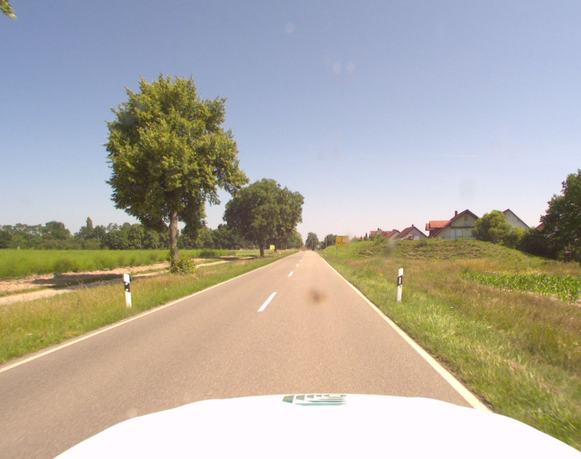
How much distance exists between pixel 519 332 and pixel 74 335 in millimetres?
7855

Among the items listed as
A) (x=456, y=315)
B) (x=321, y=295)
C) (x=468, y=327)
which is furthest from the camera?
(x=321, y=295)

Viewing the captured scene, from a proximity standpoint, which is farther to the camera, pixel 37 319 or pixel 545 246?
pixel 545 246

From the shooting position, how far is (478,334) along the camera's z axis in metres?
6.15

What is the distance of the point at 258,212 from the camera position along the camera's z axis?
183 ft

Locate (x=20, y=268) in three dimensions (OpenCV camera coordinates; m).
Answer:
(-14.61, 2.14, 21.99)

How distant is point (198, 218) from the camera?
941 inches

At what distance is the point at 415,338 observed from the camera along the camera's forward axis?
6.36 meters

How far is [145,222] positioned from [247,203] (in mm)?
34242

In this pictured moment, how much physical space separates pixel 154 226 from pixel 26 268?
25.9 ft

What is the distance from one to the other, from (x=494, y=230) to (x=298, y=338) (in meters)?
53.2

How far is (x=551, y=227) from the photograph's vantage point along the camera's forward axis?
1966 inches

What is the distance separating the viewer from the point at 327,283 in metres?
16.5

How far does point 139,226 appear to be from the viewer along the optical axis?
23.1 m

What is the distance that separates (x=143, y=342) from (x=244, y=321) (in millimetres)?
2124

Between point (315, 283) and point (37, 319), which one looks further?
point (315, 283)

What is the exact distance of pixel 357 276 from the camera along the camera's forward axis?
17887mm

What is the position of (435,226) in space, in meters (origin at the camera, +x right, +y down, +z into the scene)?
(27.20, -0.58, 72.43)

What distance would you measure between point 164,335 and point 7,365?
88.3 inches

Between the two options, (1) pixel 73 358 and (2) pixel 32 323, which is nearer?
(1) pixel 73 358

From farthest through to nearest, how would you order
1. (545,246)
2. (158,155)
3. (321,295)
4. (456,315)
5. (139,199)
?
(545,246), (139,199), (158,155), (321,295), (456,315)

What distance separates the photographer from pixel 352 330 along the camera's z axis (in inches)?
280

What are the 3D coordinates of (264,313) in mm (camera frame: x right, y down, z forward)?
(-580, 1914, 9000)
